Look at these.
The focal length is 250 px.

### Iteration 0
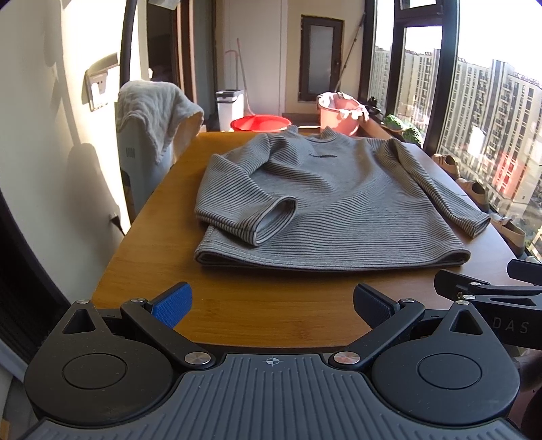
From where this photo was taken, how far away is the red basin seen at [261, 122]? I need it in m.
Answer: 1.440 m

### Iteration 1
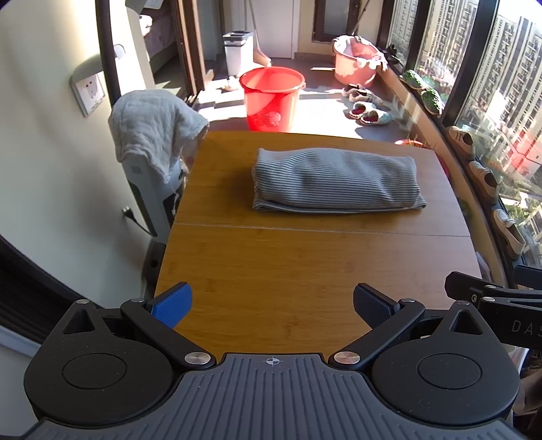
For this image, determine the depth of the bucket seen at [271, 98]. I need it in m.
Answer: 1.098 m
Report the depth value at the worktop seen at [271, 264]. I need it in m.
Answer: 0.382 m
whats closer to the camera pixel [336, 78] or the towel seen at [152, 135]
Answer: the towel seen at [152, 135]
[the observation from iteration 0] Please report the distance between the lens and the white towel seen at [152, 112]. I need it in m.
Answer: 0.413 m
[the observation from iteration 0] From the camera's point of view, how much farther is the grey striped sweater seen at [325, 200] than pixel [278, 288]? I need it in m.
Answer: 0.101 m
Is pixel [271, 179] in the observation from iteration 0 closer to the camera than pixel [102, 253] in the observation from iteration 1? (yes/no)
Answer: yes
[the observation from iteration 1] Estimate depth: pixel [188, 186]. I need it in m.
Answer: 0.468 m
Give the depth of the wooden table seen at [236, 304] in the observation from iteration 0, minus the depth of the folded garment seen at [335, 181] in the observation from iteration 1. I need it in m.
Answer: -0.180 m
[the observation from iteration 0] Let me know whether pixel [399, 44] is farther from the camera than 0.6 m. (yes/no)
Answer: yes
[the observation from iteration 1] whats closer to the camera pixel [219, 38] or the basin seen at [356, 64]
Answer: the basin seen at [356, 64]
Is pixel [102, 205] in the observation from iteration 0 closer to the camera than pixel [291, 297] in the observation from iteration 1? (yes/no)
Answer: no
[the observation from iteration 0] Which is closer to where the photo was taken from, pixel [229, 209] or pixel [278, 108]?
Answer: pixel [229, 209]
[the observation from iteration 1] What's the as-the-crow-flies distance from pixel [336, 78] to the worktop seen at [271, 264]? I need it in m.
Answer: 2.004 m
